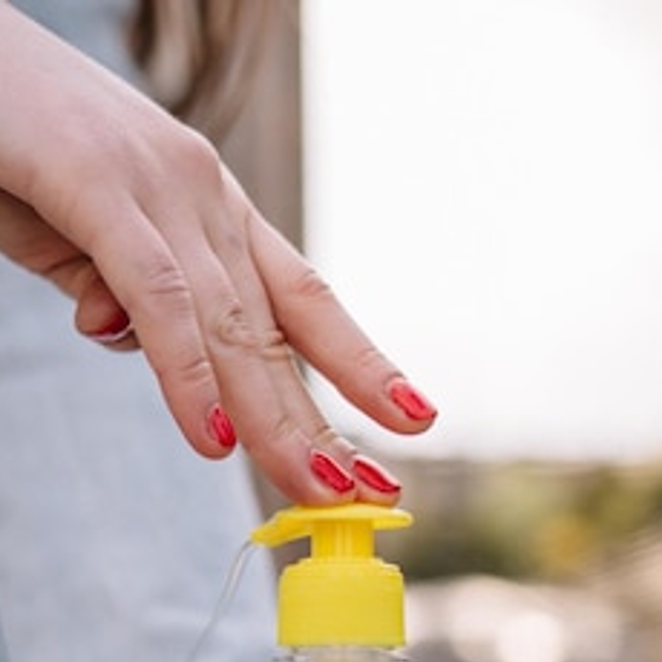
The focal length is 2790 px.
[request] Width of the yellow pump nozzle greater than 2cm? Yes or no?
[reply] Yes
